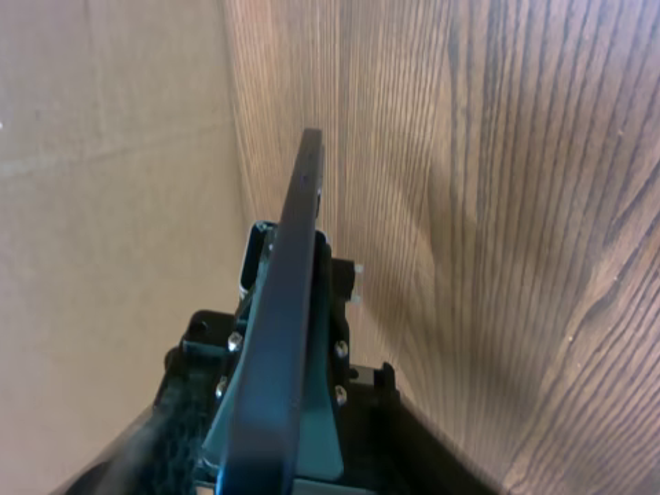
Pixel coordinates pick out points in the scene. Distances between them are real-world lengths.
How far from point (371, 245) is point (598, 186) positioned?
19.3 centimetres

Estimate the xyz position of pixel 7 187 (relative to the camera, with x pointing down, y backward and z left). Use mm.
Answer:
(-52, -365, 281)

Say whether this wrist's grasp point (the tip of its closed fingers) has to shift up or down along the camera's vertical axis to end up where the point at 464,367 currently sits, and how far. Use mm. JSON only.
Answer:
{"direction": "down", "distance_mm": 67}

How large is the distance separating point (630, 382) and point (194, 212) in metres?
0.426

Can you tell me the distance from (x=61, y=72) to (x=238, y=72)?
0.545 feet

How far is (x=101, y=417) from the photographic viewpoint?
1.763 feet

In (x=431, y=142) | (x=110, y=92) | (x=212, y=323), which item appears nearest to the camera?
(x=212, y=323)

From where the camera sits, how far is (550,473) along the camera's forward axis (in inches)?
14.29

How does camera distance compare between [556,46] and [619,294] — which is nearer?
[556,46]

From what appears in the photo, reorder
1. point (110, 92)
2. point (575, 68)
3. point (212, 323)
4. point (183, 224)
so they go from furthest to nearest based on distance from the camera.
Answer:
point (183, 224)
point (110, 92)
point (575, 68)
point (212, 323)

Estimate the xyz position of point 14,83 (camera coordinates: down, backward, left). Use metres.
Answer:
(-0.133, -0.338, 0.255)

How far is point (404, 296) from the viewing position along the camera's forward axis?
0.406m

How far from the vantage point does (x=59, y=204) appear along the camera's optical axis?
0.401 m

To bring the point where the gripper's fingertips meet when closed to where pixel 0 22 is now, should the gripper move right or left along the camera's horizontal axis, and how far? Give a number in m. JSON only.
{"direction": "left", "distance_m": 0.243}

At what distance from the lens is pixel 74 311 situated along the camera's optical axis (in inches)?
17.96

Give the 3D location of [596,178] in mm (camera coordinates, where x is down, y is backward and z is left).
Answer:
(-38, -255, -145)

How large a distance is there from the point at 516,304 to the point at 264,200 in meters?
0.297

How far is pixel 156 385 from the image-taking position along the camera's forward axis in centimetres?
57.9

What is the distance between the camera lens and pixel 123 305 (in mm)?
494

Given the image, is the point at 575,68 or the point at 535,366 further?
the point at 535,366

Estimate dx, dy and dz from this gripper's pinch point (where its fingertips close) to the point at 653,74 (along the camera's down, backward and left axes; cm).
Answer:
(-11.5, -12.4, -15.9)

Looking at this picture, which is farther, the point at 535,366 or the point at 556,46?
the point at 535,366

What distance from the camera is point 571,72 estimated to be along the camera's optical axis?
0.794ft

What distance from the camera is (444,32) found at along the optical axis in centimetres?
28.2

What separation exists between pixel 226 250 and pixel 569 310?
0.396 m

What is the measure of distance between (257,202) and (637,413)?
15.60 inches

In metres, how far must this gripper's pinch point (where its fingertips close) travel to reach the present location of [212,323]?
0.113
